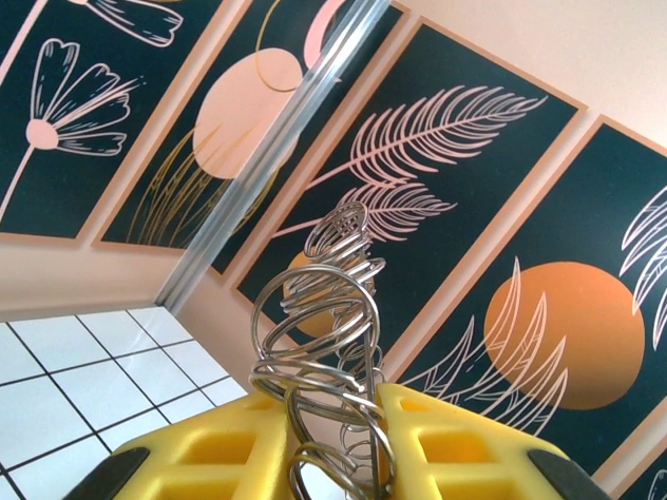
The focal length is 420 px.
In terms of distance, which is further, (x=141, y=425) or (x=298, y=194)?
(x=298, y=194)

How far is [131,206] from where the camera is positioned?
25.16 inches

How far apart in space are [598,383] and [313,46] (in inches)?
28.74

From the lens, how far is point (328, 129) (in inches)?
31.39

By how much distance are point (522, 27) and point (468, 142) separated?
208 mm

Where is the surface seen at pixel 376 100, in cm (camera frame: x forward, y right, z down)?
(77.0, 7.9, -27.6)

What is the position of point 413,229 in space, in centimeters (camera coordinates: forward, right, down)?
(73.7, 14.0, -3.6)

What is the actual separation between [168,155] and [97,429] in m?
0.388

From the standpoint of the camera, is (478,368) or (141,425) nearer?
(141,425)

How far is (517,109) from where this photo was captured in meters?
0.689

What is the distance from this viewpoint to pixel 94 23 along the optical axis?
43.6 cm

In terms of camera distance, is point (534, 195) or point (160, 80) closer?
point (160, 80)

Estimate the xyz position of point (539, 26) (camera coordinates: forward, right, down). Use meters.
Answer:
(0.685, 0.341, -0.369)

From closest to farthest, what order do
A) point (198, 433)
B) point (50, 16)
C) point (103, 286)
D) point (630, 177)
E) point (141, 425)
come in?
1. point (198, 433)
2. point (50, 16)
3. point (141, 425)
4. point (630, 177)
5. point (103, 286)

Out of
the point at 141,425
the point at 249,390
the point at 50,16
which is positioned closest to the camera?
the point at 50,16

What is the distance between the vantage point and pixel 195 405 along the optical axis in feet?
2.082

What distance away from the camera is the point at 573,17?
0.670m

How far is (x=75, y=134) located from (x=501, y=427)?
0.568 m

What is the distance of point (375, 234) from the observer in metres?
0.760

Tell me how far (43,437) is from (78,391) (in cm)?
8.1

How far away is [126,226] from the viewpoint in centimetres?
65.8

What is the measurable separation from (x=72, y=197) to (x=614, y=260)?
2.578 feet

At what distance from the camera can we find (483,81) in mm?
709
